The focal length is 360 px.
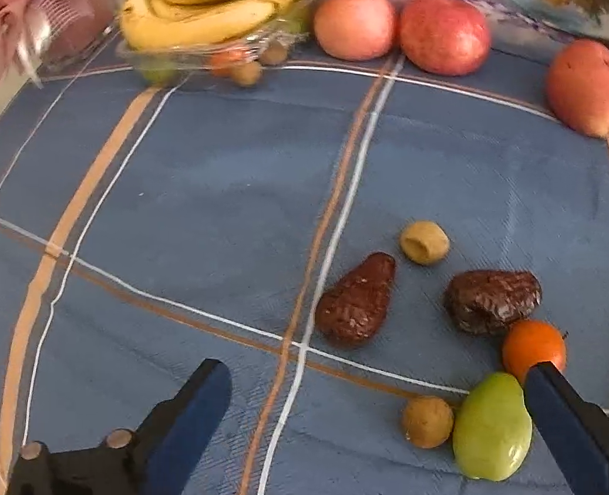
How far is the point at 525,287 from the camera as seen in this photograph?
0.154m

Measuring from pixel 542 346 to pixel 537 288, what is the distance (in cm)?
3.5

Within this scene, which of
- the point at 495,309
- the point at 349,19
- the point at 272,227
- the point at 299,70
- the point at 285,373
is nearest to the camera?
the point at 495,309

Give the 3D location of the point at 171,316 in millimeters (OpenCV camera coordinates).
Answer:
(-81, 40, 204)

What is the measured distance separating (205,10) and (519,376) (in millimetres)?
344

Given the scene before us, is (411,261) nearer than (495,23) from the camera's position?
Yes

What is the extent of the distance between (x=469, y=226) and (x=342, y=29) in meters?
0.185

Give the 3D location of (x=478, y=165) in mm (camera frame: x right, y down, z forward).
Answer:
(110, -54, 208)

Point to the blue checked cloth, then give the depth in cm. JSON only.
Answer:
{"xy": [228, 173], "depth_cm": 24.2}

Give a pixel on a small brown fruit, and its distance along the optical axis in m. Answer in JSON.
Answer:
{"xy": [427, 423], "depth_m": 0.138}

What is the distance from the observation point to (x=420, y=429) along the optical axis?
13.9 cm

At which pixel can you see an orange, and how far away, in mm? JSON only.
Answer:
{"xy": [534, 350], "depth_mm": 134}

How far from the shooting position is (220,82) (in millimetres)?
290

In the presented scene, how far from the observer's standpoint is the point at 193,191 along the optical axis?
9.48 inches

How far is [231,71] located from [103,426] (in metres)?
0.275

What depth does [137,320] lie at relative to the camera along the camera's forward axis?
0.679ft

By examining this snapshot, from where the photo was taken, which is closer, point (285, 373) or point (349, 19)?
point (285, 373)

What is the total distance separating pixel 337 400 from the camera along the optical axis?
0.168m

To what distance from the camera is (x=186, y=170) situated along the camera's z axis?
0.251 m

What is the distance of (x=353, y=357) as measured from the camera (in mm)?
176
